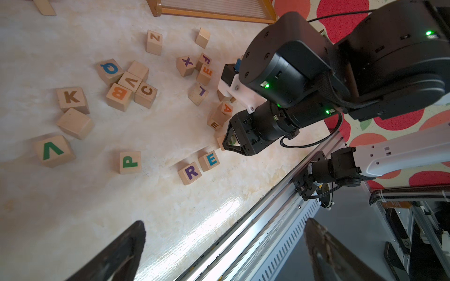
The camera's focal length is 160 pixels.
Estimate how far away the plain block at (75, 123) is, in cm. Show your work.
True size ≈ 3.3 cm
Edge pixels: (69, 134), (81, 113)
Apparent size = sqrt((81 - 69)^2 + (134 - 113)^2) = 24 px
Distance = focal length * true size / apparent size = 160 * 3.3 / 24 = 22.0 cm
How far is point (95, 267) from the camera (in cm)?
6.3
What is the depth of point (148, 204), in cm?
26.7
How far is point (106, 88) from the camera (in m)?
0.287
